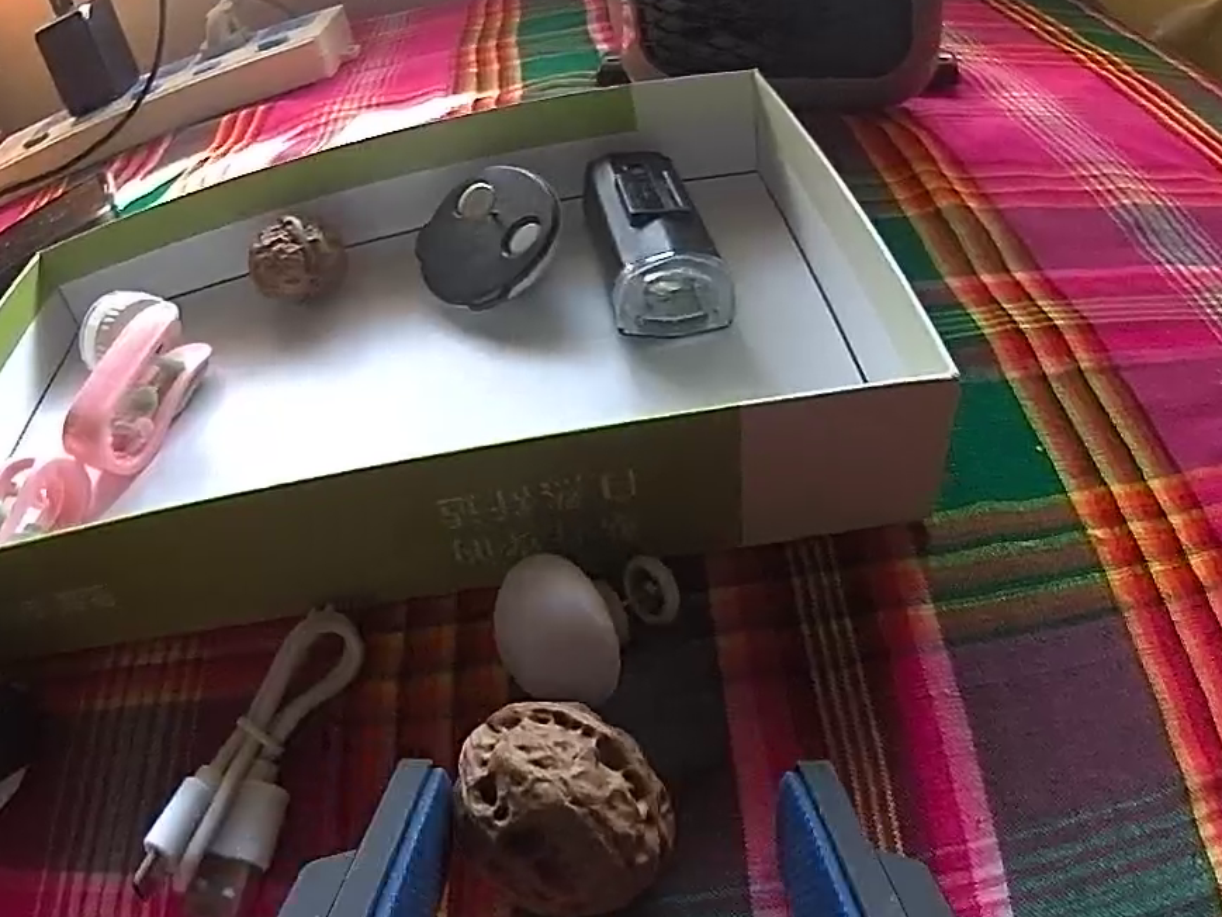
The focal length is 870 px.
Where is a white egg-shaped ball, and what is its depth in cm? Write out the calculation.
Location: (554, 627)
Endpoints: (494, 629), (616, 629)
Span in the image = 616 - 494 = 122 px
Actual span ≈ 2.0 cm
Distance = focal length · actual span / span in the image = 870 · 2.0 / 122 = 14.3 cm
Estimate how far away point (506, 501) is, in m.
0.140
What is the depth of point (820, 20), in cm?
23.7
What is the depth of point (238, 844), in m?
0.128
